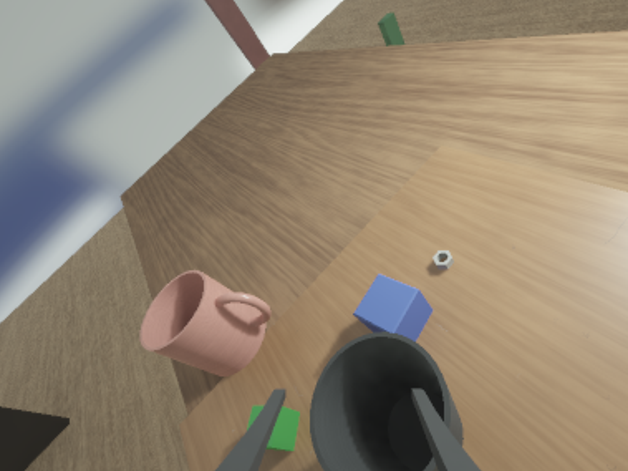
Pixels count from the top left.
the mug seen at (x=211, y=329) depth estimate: 32 cm
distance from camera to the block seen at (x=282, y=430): 27 cm
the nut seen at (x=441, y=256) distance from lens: 30 cm
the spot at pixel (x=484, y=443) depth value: 20 cm
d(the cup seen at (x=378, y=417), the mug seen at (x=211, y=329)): 18 cm
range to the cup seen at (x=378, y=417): 23 cm
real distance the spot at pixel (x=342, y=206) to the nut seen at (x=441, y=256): 17 cm
